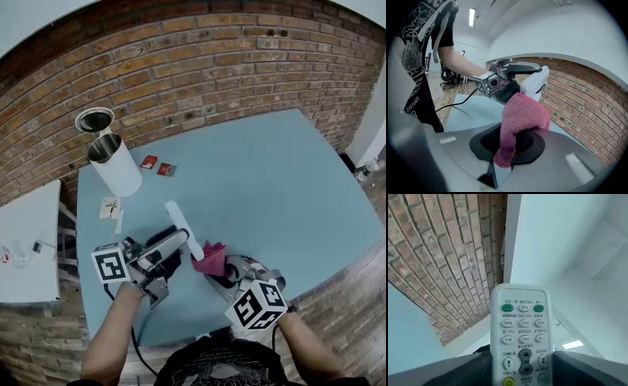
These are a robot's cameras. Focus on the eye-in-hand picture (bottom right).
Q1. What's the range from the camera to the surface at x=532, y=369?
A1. It's roughly 8.6 cm from the lens.

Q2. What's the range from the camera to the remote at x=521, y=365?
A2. It's roughly 8.6 cm from the lens.

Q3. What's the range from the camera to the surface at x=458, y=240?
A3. It's roughly 64.4 cm from the lens.

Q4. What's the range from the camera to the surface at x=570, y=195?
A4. It's roughly 70.0 cm from the lens.

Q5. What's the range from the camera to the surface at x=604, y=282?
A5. It's roughly 225.9 cm from the lens.

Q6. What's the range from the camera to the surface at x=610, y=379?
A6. It's roughly 4.6 cm from the lens.

